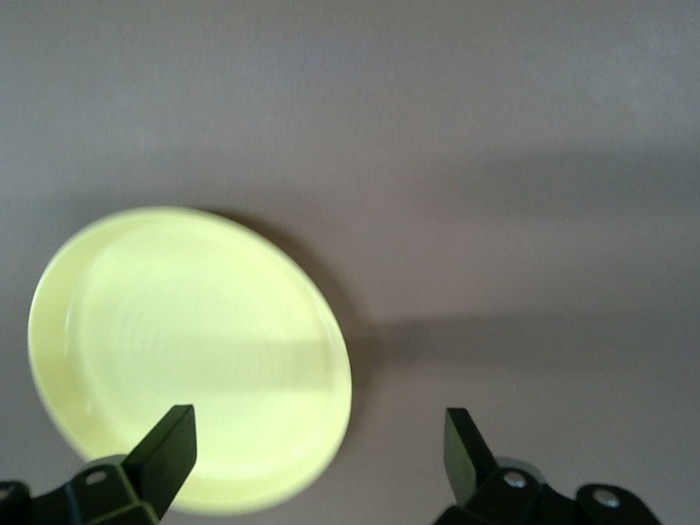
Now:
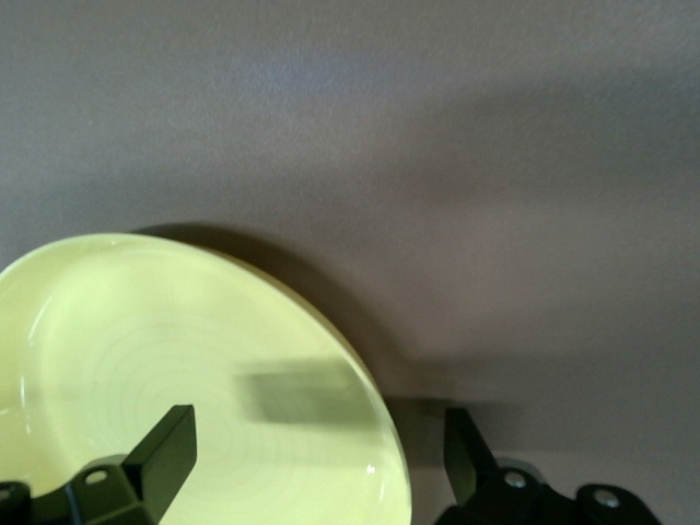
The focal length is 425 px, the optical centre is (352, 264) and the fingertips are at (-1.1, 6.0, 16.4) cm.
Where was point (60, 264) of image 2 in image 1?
[106, 239]
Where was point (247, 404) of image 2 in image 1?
[242, 350]
